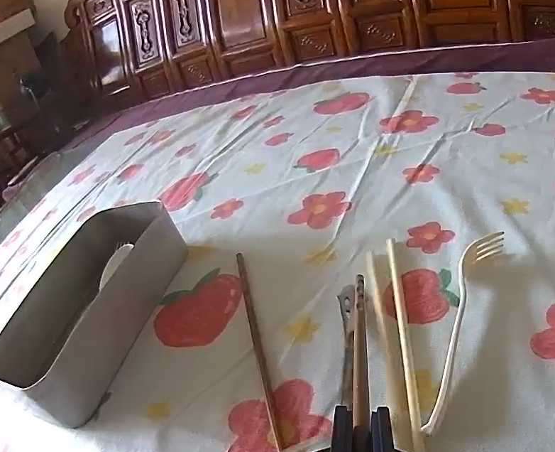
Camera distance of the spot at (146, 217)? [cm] I'd estimate 41.4 centimetres.
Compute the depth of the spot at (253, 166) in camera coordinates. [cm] Around 51.6 centimetres.
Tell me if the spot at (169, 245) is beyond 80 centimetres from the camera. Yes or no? No.
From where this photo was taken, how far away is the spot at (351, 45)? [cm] Depth: 125.8 centimetres.
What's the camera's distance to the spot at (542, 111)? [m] It's roughly 0.424 metres from the lens.
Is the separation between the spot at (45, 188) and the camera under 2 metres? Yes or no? Yes.
